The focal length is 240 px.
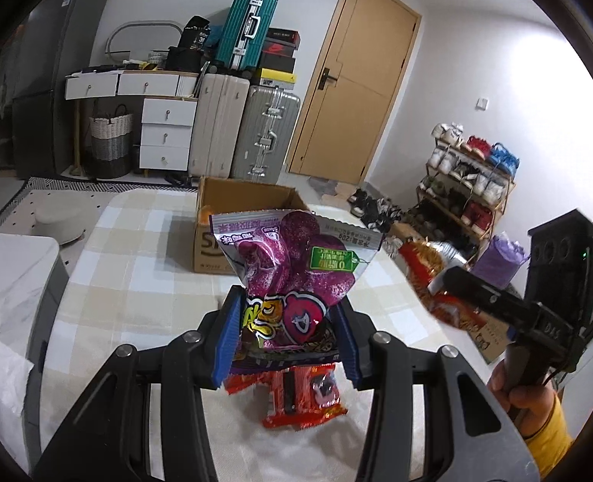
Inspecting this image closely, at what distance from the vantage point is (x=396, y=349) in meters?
0.069

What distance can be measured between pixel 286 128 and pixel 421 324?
1657 mm

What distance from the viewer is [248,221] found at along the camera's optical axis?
4.28 inches

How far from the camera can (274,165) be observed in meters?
1.872

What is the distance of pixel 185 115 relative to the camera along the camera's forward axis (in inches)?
55.34

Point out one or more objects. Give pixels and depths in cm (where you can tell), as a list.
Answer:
- white marble counter (14, 290)
- shoe rack (467, 182): 152.3 cm
- woven basket (110, 140): 130.0 cm
- purple snack bag (294, 267): 10.4 cm
- checked table (141, 259): 39.8 cm

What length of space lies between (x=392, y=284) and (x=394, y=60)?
313.9 cm

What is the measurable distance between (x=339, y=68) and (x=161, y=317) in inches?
112.85

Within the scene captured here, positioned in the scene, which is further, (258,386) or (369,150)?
(369,150)

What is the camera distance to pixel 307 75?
2.078m

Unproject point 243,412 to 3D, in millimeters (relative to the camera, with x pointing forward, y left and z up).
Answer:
(252, 68, -234)

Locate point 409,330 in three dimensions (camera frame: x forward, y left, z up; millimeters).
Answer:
(464, -256, -203)

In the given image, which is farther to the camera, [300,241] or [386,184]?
[386,184]

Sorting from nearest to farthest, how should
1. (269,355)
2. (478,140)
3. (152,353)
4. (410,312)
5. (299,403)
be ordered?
(152,353), (269,355), (299,403), (410,312), (478,140)

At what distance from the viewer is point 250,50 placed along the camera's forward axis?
1251 mm

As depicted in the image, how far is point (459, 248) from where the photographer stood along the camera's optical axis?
1.694 meters

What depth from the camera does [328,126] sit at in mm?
2622

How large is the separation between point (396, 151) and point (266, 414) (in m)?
3.265
